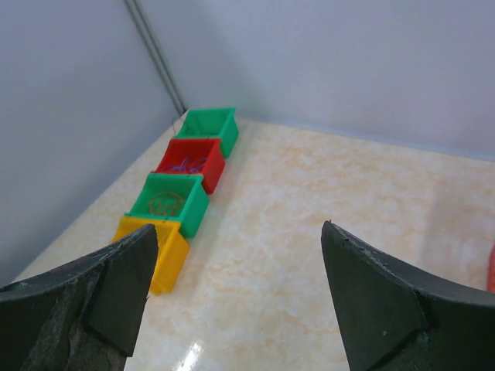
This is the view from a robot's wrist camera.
- Lateral offset, tool tip to the yellow bin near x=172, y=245?
A. 13.3 cm right B. 13.3 cm left
- B
- how far ahead along the gripper direction is the yellow bin
A. 12.2 cm B. 19.7 cm
- B
